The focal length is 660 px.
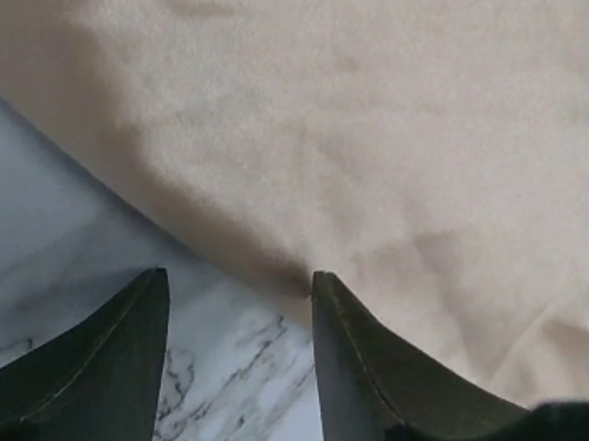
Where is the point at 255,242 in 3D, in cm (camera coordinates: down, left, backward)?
(0.5, 0.9, -15.6)

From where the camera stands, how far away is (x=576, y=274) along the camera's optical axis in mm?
243

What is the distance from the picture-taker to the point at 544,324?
0.247 meters

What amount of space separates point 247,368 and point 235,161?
67 millimetres

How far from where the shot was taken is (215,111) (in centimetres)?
13.5

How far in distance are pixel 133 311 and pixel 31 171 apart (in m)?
0.034

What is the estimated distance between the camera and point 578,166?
21.6cm

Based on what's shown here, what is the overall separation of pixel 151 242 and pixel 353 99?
0.186 feet

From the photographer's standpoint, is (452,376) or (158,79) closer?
(452,376)

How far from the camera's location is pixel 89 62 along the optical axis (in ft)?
0.378

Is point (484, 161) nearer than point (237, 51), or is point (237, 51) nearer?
point (237, 51)

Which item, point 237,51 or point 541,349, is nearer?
point 237,51

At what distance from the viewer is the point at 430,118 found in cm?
17.0

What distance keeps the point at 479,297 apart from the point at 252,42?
124 millimetres

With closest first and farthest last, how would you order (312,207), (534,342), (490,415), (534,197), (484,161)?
(490,415) < (312,207) < (484,161) < (534,197) < (534,342)

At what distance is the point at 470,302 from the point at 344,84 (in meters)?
0.098

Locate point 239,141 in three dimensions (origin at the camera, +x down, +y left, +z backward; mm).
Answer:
(-17, 12, -141)

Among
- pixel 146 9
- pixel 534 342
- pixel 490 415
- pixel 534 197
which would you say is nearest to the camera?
pixel 490 415

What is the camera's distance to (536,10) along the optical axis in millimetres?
170

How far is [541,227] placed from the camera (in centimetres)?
22.0

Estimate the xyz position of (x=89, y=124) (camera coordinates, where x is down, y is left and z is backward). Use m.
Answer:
(-0.018, 0.039, -0.122)

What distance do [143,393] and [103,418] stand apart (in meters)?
0.027

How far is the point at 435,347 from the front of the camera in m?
0.215
